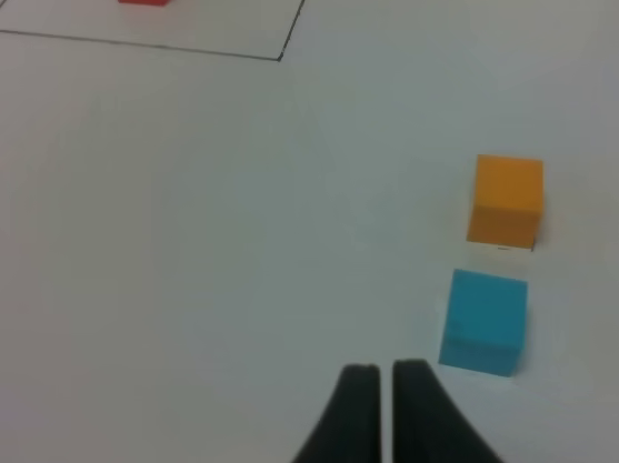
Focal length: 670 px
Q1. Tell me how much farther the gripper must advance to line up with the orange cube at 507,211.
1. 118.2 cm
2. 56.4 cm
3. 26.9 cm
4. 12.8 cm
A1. 3.

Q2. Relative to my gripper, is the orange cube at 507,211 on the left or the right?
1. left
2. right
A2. 2.

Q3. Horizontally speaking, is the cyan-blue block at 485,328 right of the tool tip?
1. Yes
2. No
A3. 1.

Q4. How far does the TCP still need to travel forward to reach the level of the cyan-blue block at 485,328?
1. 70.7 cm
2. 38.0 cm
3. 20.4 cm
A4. 3.

